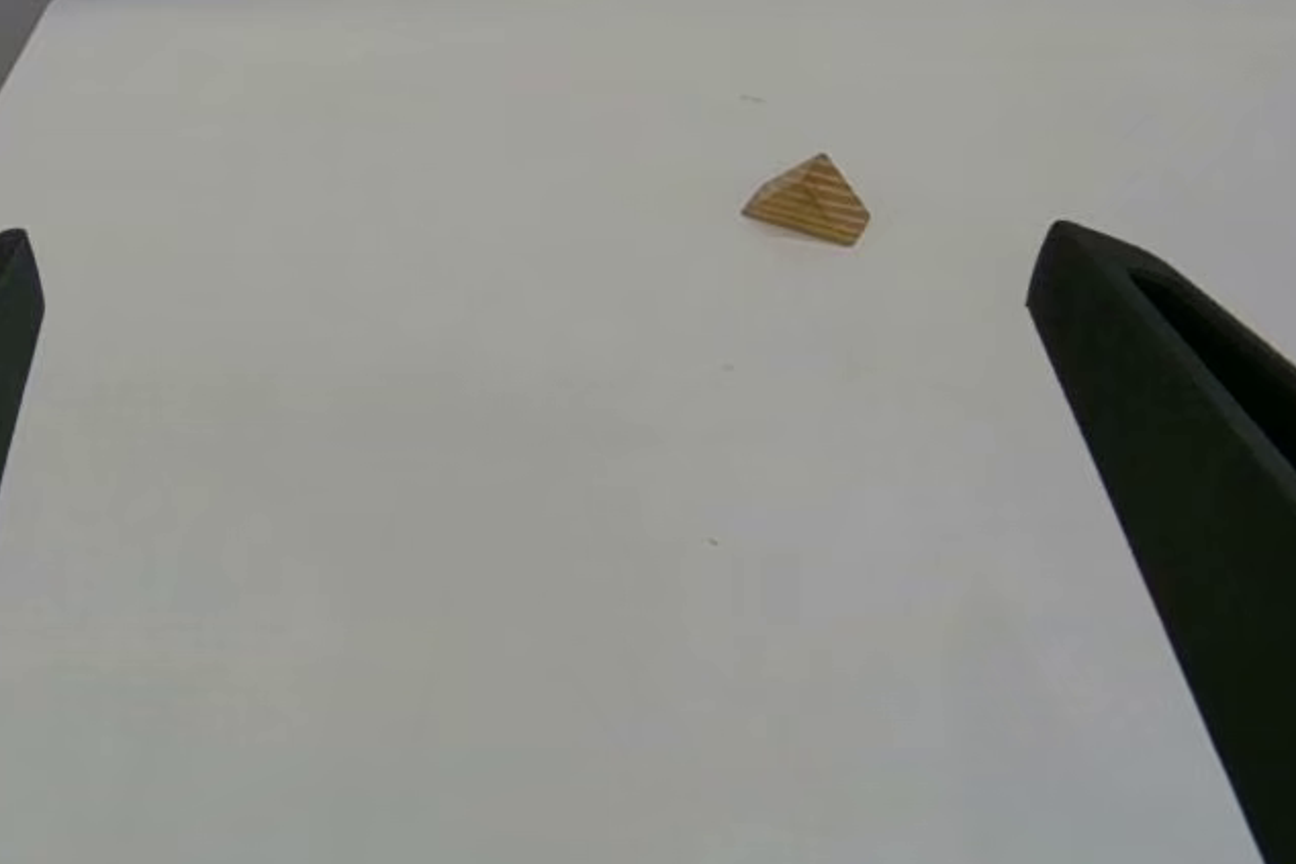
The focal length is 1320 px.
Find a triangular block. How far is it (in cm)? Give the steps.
Position in the image: (808, 201)
Edges: (769, 180), (865, 209)
Span in the image = √((865 - 769)² + (209 - 180)²) = 100 px
Actual span ≈ 4.1 cm
Depth = focal length × actual span / span in the image = 1320 × 4.1 / 100 = 54.1 cm
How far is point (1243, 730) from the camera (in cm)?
9.1
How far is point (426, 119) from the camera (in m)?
0.608
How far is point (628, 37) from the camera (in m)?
0.661
